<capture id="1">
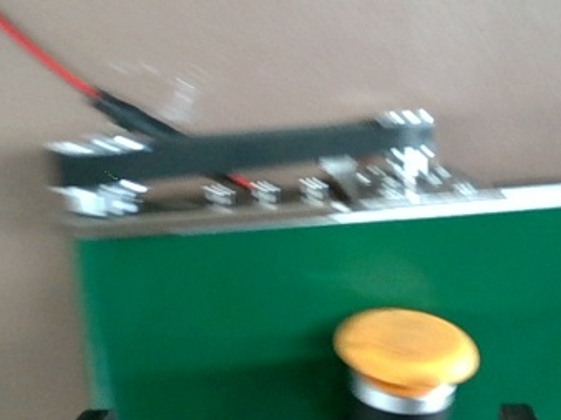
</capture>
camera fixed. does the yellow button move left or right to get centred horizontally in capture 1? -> left
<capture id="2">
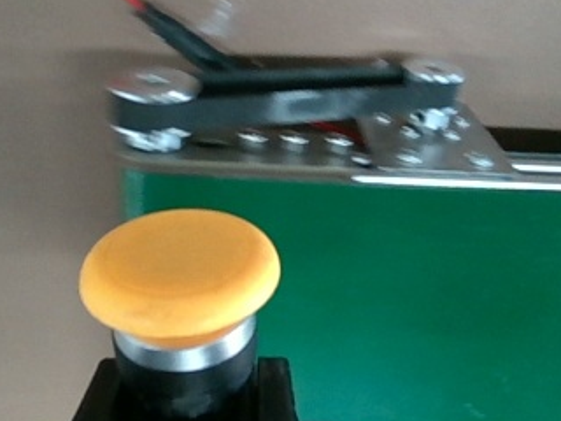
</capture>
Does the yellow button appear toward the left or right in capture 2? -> left
